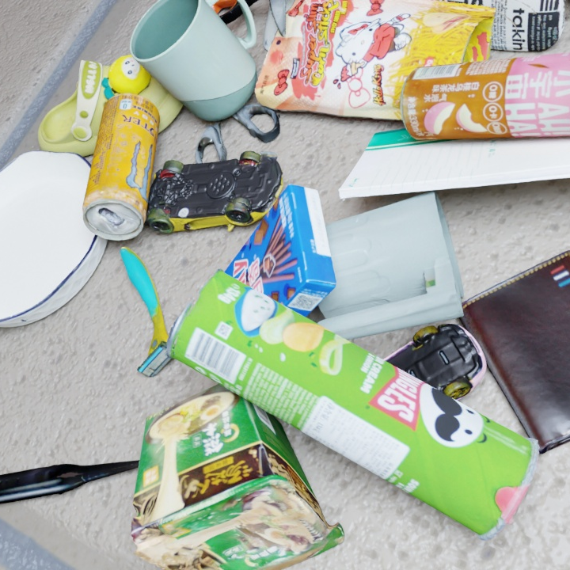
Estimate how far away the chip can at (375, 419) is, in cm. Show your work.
Edges: (184, 313), (524, 497)
Actual size parallel to the image plane ≈ 25.1 cm
Apparent size = √((524 - 184)² + (497 - 313)²) = 387 px
Focal length ≈ 730 px
Depth = focal length · actual size / apparent size = 730 · 25.1 / 387 = 47.3 cm
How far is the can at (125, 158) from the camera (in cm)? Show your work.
Edges: (132, 94), (110, 240)
Actual size parallel to the image plane ≈ 14.2 cm
Apparent size = √((132 - 110)² + (240 - 94)²) = 148 px
Depth = focal length · actual size / apparent size = 730 · 14.2 / 148 = 70.0 cm
